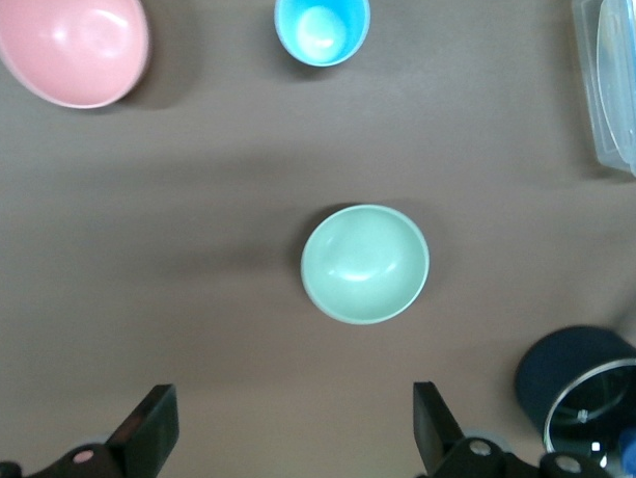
### What distance separates the point at (420, 366) from the green bowl at (366, 264)? (in mm) No need to be exact. Return JSON.
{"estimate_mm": 169}

### I need to know which of the point at (557, 195) and the point at (220, 453) is farther from the camera. Return JSON.
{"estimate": "point at (220, 453)"}

### Distance from the point at (559, 455) to the point at (557, 195)? (in mm) No need to be exact. Return JSON.
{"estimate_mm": 432}

### the depth at the green bowl at (366, 264)? (in mm) No need to be exact. Return JSON.
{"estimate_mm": 470}

### What's the camera's distance to the point at (360, 342)? (in mm) No need to be exact. Return JSON.
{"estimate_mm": 517}

### Who's closer to the camera, the point at (544, 211) or the point at (559, 455)? Return JSON.
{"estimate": "point at (559, 455)"}

### I want to know how far the point at (144, 71) is from the camera. (in mm) No need to be exact. Return JSON.
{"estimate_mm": 390}

